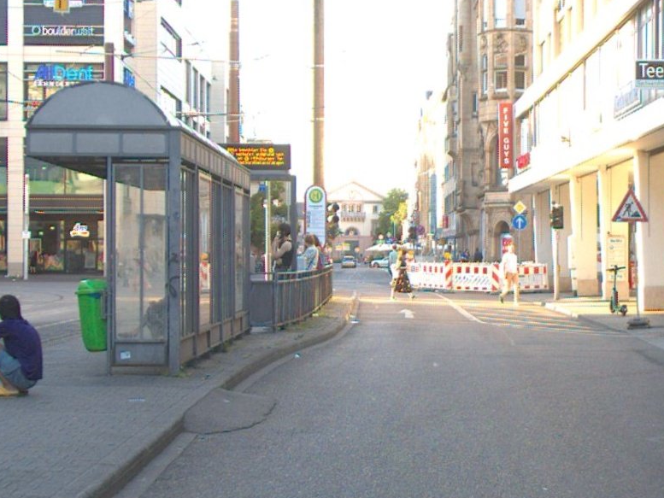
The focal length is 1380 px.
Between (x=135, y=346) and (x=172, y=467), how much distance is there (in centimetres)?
528

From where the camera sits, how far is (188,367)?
15258 mm

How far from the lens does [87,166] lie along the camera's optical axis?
699 inches

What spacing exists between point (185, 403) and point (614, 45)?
28156 mm

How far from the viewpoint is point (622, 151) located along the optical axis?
38.4 metres

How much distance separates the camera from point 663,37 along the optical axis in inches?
1242

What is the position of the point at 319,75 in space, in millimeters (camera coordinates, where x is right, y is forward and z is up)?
(-418, 46813, 5581)

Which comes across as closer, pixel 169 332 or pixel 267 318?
pixel 169 332

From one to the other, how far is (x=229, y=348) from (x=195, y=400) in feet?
20.1

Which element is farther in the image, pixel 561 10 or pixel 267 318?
pixel 561 10

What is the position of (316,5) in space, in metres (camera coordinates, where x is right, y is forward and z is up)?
(-0.52, 46.80, 7.85)

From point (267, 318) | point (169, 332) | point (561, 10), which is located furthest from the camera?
point (561, 10)

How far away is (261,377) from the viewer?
55.1 feet

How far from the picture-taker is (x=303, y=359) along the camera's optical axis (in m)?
19.5

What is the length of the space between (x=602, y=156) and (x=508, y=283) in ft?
46.2

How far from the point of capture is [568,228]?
55.1m

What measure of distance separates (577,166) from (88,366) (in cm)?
3143

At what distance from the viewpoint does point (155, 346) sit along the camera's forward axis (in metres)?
15.1

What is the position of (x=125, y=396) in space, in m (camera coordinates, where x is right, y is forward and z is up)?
(-1.90, 12.89, -1.30)

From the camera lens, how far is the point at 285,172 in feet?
86.2

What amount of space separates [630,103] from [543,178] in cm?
1850

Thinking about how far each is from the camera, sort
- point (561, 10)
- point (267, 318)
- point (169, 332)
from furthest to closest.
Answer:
1. point (561, 10)
2. point (267, 318)
3. point (169, 332)
